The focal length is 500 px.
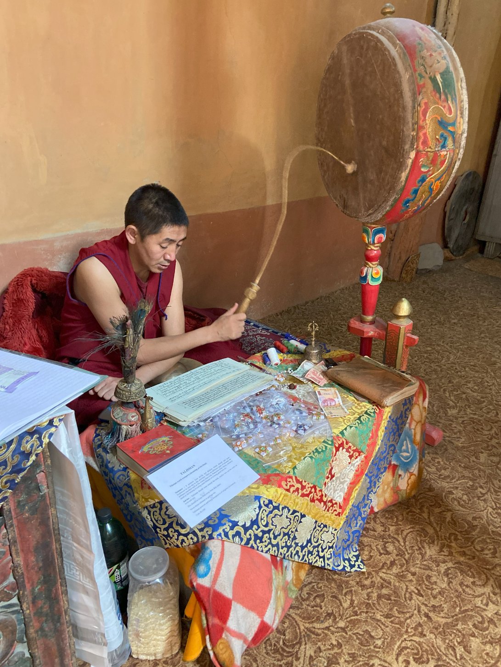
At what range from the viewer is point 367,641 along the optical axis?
1338 mm

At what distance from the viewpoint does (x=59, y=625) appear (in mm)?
1007

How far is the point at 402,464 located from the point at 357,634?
0.59 meters

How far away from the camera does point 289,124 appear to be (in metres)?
2.98

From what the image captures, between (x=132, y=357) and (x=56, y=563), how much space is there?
49cm

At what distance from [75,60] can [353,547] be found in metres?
2.05

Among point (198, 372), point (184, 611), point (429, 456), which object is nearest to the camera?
point (184, 611)

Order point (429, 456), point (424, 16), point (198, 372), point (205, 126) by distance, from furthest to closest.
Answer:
1. point (424, 16)
2. point (205, 126)
3. point (429, 456)
4. point (198, 372)

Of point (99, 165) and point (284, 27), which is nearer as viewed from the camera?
point (99, 165)

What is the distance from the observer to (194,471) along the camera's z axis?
1.22 meters

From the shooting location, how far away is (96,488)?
1.51 meters

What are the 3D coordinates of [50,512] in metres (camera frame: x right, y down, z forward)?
(-0.37, 0.33, 0.92)

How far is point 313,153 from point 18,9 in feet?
6.19

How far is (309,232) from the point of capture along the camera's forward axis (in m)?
3.42

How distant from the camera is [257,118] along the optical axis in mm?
2782

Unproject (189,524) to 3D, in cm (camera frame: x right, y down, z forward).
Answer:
(-13, 42, 109)

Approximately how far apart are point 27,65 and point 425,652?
229 cm

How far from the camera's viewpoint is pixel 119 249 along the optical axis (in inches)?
71.1

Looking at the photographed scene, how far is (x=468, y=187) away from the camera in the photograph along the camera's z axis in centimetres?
462

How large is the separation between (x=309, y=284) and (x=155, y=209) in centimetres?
209

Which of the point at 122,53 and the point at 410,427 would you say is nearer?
the point at 410,427

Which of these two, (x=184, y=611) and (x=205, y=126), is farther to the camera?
(x=205, y=126)

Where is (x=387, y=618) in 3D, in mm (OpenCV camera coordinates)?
(386, 804, 1399)
